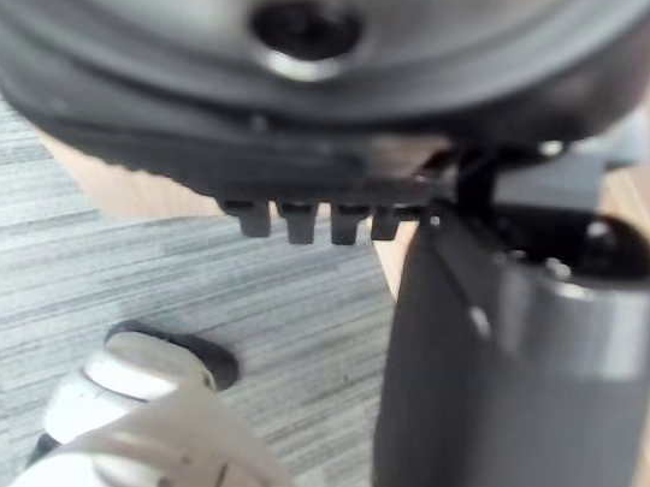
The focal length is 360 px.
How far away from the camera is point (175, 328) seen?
534mm

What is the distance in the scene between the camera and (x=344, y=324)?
612mm

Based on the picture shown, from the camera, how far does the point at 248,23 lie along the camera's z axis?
4.3 cm

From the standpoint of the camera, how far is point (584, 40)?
0.04 meters

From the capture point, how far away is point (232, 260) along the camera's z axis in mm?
577

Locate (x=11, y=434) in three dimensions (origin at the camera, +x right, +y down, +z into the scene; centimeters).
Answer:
(-39.1, 23.9, 45.6)

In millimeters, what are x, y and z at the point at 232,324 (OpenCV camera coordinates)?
(-141, 126, 559)

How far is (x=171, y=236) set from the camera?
0.56 metres

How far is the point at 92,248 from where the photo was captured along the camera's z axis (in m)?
0.52

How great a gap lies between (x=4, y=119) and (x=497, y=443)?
2.299 feet

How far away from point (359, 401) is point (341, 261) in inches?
9.27

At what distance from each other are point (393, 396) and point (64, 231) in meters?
0.59

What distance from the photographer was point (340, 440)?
573 mm

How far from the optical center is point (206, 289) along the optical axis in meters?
0.56

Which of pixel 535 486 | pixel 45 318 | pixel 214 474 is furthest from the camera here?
pixel 45 318

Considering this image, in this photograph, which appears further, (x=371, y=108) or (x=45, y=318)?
(x=45, y=318)

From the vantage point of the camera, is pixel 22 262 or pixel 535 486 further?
pixel 22 262

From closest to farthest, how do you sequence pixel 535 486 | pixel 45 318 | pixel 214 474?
pixel 535 486 → pixel 214 474 → pixel 45 318

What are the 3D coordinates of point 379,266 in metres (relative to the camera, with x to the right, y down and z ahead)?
(0.101, 0.043, 0.651)

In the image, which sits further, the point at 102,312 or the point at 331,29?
the point at 102,312

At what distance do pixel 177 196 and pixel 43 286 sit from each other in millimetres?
211

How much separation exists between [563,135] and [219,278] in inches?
21.96

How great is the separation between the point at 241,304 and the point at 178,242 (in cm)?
13.5
